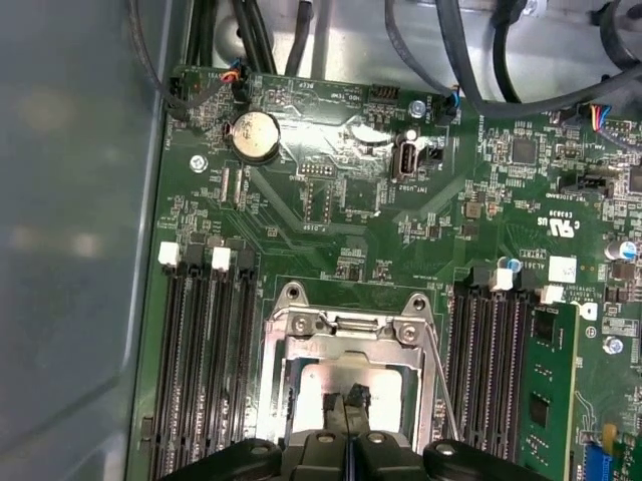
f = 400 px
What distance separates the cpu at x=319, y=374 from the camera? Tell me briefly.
It's about 16.6 centimeters away.
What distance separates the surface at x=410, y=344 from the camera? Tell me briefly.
It's about 17.1 centimeters away.
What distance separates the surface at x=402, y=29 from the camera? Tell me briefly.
It's about 19.6 centimeters away.
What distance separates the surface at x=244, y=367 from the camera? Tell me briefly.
It's about 17.0 centimeters away.
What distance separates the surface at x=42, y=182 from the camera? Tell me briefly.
It's about 10.1 centimeters away.
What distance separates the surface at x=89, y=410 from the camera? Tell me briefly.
It's about 13.6 centimeters away.
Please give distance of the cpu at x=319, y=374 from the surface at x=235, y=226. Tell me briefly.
roughly 7.2 centimeters
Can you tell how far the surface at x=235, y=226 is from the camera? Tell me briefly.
The depth is 17.4 centimeters.
